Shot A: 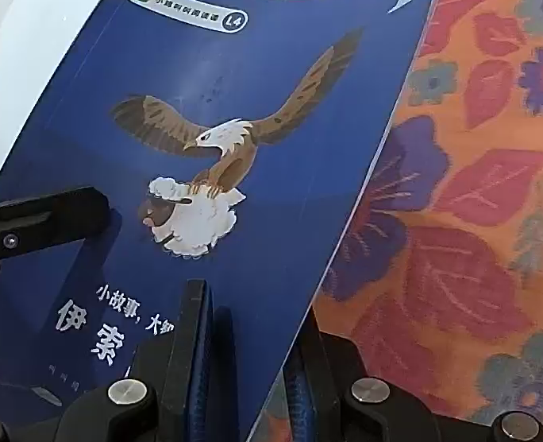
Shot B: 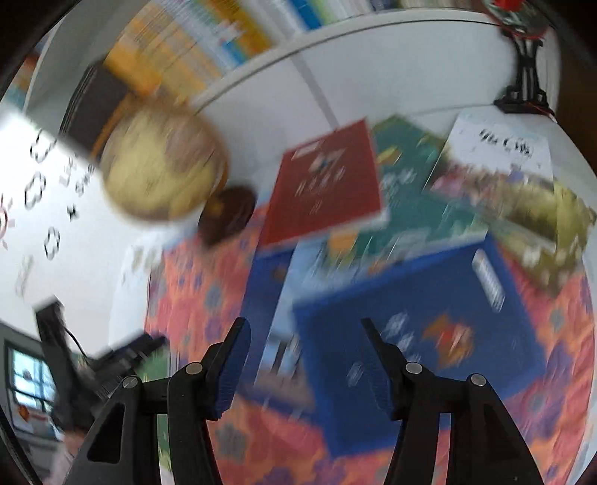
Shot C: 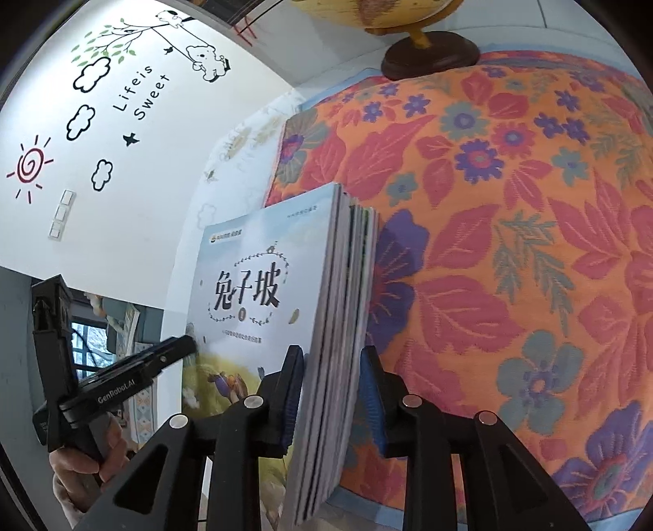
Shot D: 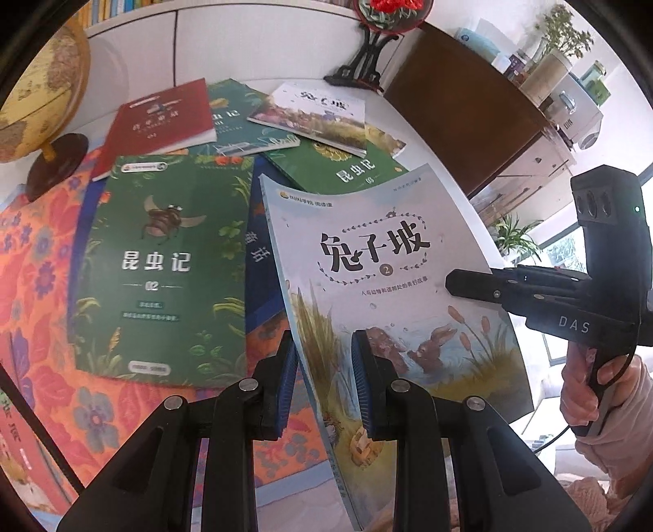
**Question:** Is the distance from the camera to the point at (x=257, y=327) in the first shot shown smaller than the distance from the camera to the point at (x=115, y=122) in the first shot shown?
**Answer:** Yes

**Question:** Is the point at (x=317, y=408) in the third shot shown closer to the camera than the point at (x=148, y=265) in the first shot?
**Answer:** Yes

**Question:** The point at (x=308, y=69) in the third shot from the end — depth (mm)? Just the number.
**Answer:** 245

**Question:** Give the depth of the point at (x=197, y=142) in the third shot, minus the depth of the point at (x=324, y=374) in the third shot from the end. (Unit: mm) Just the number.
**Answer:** 1012

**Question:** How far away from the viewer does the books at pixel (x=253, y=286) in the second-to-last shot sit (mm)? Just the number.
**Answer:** 171

